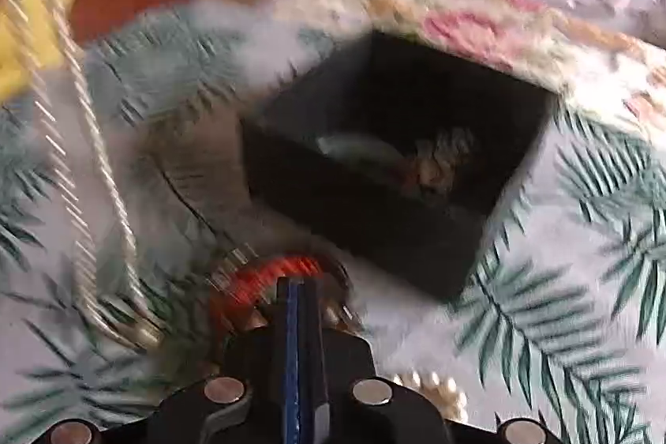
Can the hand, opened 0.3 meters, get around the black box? Yep
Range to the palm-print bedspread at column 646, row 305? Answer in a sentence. The depth is 0.197 meters.
